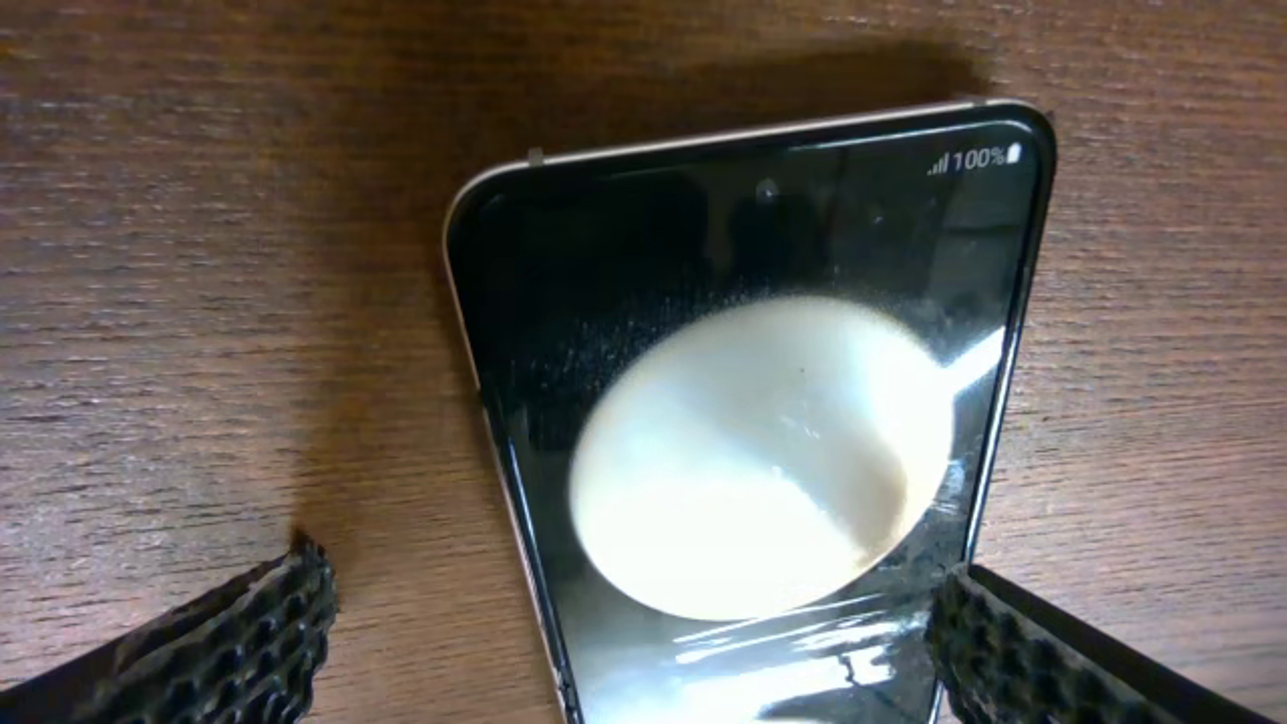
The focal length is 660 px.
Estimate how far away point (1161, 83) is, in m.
0.08
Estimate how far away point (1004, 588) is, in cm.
8.4
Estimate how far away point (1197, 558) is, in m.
0.13
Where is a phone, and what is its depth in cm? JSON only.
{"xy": [745, 290], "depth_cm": 8.2}
